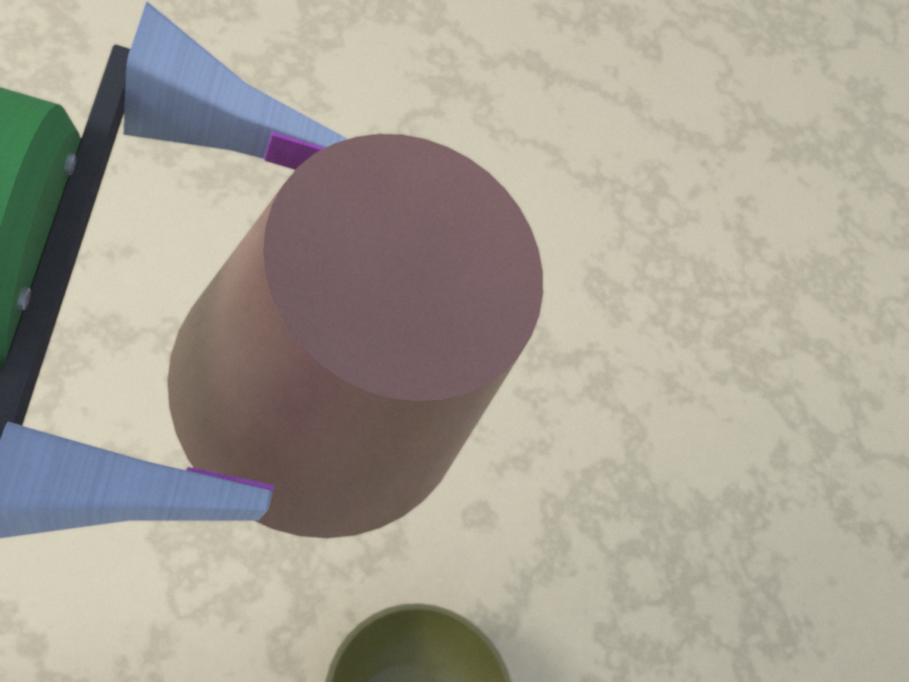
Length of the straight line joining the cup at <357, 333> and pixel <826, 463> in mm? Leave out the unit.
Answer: 543
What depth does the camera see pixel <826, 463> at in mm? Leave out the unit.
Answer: 671
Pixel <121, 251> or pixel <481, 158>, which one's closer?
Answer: pixel <121, 251>
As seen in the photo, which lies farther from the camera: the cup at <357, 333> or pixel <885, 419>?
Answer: pixel <885, 419>
